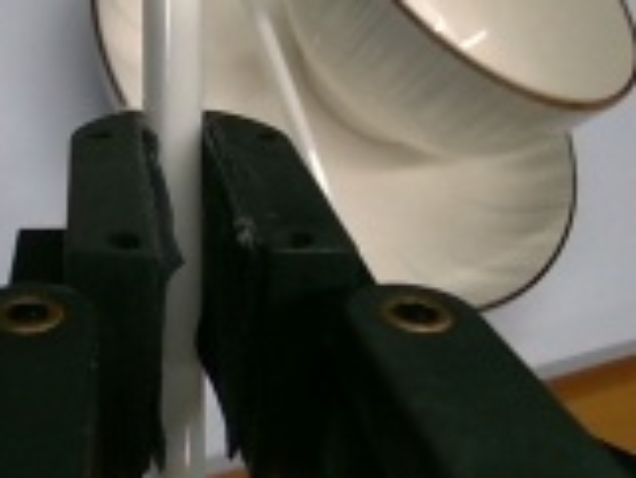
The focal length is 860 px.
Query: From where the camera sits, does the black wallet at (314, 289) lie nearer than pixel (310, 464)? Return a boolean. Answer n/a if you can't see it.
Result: n/a
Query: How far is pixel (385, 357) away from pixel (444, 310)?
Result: approx. 1.0 centimeters
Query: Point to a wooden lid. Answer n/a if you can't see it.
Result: n/a
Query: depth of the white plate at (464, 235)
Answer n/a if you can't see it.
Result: approx. 30.4 centimeters
